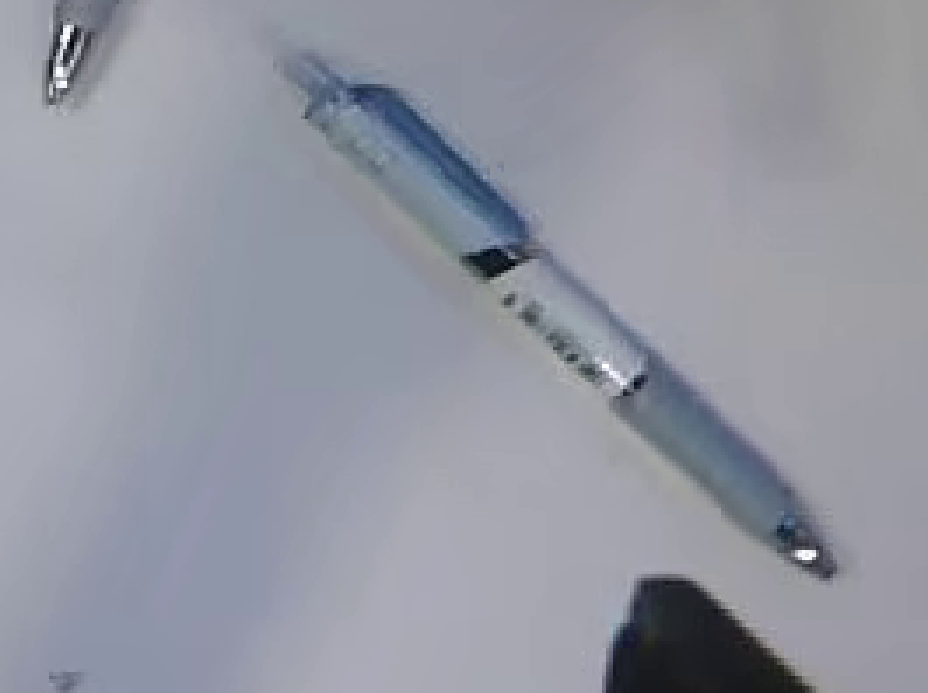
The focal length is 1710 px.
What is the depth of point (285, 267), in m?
0.35
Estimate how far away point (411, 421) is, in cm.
34.5
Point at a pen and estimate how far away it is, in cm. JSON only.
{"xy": [369, 120], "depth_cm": 33.7}
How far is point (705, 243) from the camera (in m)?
0.34
